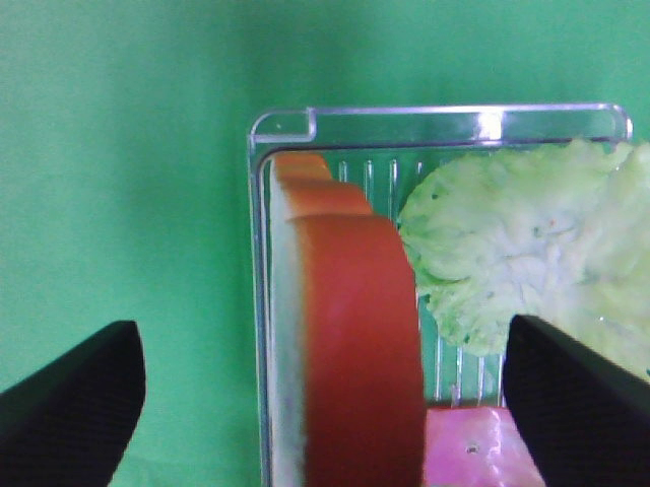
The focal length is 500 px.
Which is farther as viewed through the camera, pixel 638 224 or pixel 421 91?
pixel 421 91

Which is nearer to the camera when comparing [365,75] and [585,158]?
[585,158]

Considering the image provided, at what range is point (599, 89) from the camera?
0.739 ft

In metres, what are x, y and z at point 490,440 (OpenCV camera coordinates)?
(0.079, 0.105, 0.240)

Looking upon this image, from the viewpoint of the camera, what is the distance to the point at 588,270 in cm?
18.9

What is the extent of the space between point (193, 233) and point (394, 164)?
0.292ft

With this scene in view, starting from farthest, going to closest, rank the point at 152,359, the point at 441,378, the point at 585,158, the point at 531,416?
the point at 441,378, the point at 152,359, the point at 585,158, the point at 531,416

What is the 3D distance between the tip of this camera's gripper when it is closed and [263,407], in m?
0.118

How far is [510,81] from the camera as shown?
21.7 centimetres

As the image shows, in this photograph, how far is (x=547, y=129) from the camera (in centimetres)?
22.4

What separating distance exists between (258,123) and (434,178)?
0.242ft

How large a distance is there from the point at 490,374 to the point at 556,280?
6.7 cm

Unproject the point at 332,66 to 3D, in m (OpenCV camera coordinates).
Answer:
(0.004, -0.063, 0.203)

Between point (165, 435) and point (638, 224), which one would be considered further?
point (165, 435)

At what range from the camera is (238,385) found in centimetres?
22.1

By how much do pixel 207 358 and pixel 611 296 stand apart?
0.526 ft

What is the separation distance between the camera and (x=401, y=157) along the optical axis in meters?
0.214

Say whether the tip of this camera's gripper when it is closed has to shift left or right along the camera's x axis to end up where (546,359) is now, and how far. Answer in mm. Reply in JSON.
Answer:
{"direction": "right", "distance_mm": 45}

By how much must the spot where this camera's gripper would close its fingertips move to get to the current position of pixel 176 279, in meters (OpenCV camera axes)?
(-0.061, -0.008, 0.087)

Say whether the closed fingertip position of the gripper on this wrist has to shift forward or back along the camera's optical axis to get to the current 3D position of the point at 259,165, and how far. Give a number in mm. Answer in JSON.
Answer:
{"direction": "forward", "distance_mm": 84}

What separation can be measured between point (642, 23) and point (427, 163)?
11.5cm

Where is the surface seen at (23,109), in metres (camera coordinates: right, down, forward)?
(-0.110, -0.041, 0.187)

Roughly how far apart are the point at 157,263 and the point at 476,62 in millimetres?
157

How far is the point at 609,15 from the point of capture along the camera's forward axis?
22.0cm

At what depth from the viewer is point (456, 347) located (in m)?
0.237

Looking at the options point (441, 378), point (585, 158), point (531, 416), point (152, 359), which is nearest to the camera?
point (531, 416)

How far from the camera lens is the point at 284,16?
0.646 feet
